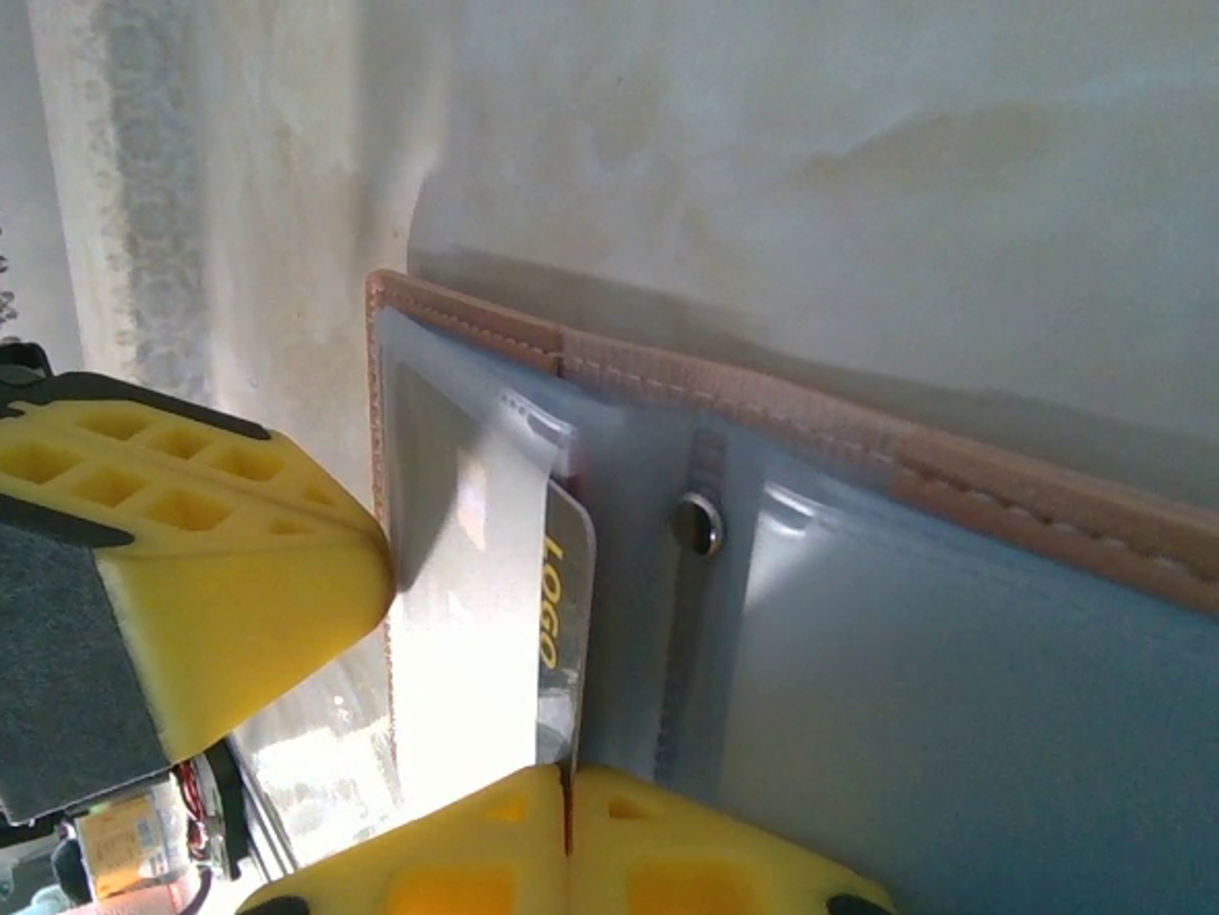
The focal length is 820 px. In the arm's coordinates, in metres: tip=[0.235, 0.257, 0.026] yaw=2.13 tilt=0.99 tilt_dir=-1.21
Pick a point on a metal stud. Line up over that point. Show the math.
Metal stud: at (701, 527)
Going straight down, the gripper lands at: (642, 777)
Error right in the image ≈ 0.007 m
Error up in the image ≈ 0.034 m
Image right, in the arm's axes = (cos(yaw), sin(yaw)) = (cos(2.13), sin(2.13)) = (-0.531, 0.848)
Image up, in the arm's axes = (-sin(yaw), cos(yaw)) = (-0.848, -0.531)
Move = error right × image right + error up × image up = 0.007 × (-0.531, 0.848) + 0.034 × (-0.848, -0.531) = (-0.033, -0.012) m
New position = tip + move = (0.235, 0.257) + (-0.033, -0.012) = (0.202, 0.245) m
Distance to move = √((-0.033)² + (-0.012)²) = 0.035 m
Lined up already (within 0.02 m)? 0.035 ≥ 0.02, so no
